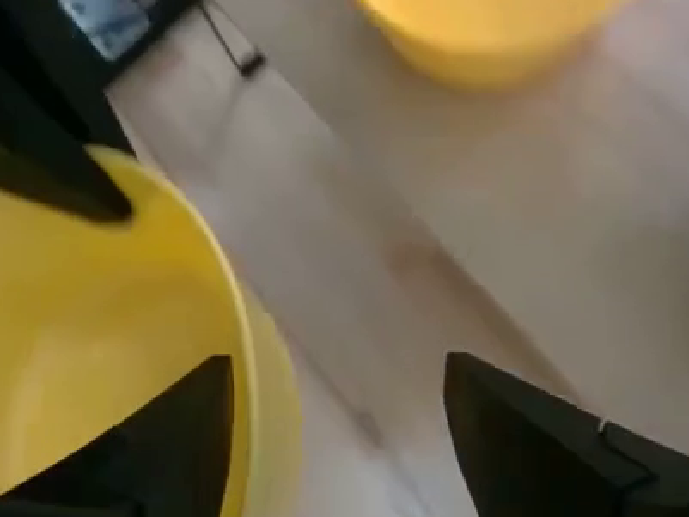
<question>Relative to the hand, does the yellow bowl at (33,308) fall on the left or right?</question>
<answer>It's left for the yellow bowl at (33,308).</answer>
